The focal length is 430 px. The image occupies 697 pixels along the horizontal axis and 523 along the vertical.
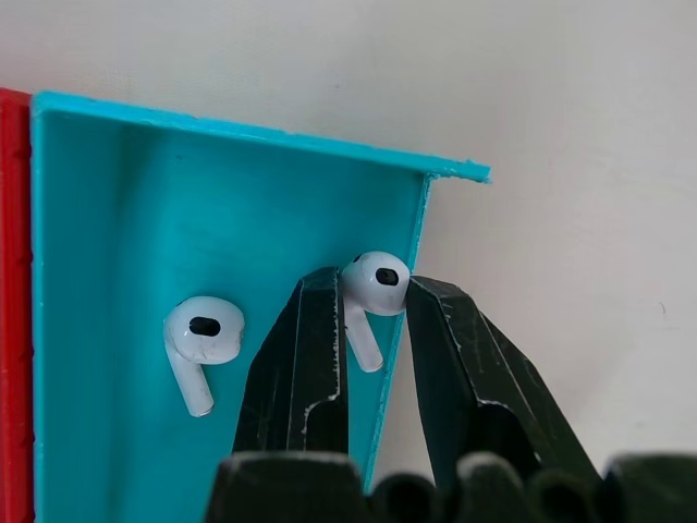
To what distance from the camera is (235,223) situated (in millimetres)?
104

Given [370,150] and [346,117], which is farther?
[346,117]

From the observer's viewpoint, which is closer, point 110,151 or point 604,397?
point 110,151

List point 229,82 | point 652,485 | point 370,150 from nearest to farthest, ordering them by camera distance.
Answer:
1. point 652,485
2. point 370,150
3. point 229,82

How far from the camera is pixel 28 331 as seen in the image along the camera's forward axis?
78mm

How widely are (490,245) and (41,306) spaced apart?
0.329ft

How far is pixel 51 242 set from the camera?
0.074 m

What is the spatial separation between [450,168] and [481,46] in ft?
0.152

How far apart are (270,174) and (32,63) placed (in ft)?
0.178

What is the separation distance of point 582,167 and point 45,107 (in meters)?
0.121

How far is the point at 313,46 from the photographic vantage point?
9.8 cm

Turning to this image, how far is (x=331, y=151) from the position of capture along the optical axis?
72 millimetres

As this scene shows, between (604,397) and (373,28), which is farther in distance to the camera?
(604,397)

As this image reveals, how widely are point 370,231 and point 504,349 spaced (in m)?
0.047

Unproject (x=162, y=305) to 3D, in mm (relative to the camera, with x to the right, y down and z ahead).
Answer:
(-45, 11, 106)

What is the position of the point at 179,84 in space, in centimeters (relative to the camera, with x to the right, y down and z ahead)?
(-3.7, -3.9, 9.6)

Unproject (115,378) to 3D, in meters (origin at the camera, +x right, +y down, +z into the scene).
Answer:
(-0.056, 0.030, 0.106)

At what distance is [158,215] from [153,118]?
0.127 feet

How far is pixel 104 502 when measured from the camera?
110mm

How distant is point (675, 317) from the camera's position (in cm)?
13.4

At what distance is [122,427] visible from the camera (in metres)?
0.111

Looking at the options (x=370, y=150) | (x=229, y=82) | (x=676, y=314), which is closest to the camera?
(x=370, y=150)

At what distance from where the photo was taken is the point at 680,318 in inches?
5.28
